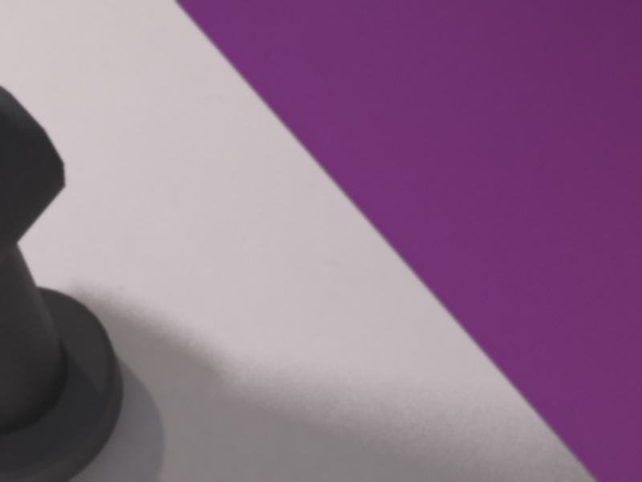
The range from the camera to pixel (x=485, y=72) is 1.995 m.
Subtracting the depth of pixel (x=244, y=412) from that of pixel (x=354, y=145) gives 1.298 m.
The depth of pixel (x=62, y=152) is 0.706 m.
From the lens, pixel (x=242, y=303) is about 0.645 m away.
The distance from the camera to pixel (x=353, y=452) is 0.593 m.
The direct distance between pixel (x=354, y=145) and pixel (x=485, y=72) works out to 0.300 m.
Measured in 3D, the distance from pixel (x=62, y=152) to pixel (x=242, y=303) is 0.169 m.
